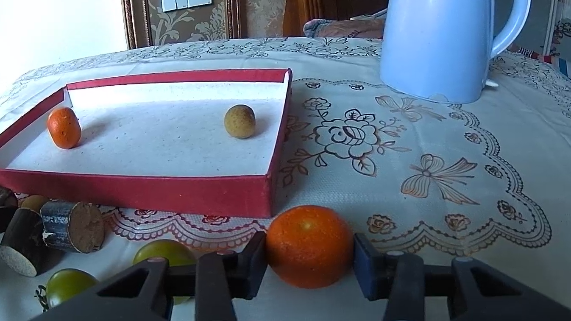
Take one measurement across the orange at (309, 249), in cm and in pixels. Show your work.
True size ≈ 3.6 cm
Endpoints: (309, 205), (309, 288)
Size in pixels = 288 − 205 = 83 px
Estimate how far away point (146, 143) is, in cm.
26.3
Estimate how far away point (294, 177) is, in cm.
23.1
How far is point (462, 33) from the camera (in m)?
0.321
